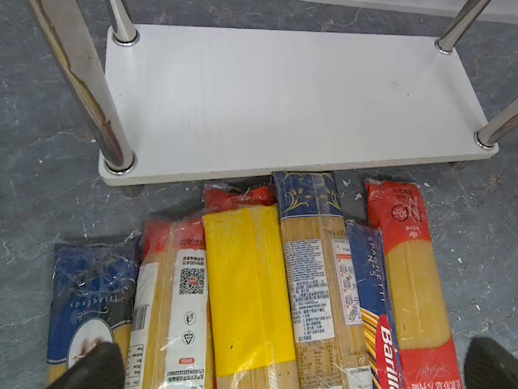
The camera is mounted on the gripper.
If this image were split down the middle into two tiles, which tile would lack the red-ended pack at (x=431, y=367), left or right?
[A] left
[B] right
A
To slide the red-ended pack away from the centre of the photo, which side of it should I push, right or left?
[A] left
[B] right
A
